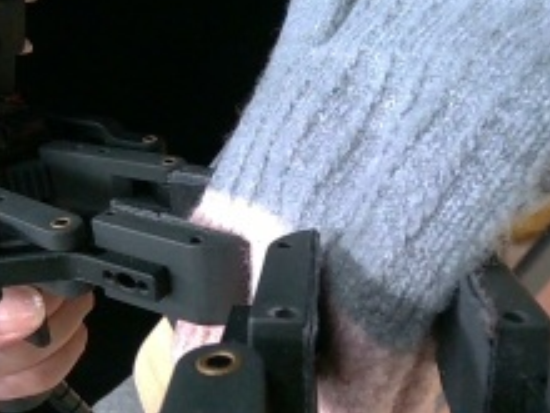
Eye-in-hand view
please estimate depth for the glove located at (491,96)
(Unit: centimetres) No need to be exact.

9 centimetres

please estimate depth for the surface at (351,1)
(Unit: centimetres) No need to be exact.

15 centimetres

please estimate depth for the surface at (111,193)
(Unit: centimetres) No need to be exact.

19 centimetres

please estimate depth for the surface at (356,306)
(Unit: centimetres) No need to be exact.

9 centimetres

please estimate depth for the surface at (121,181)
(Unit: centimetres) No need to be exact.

18 centimetres

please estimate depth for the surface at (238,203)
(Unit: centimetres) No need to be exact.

15 centimetres

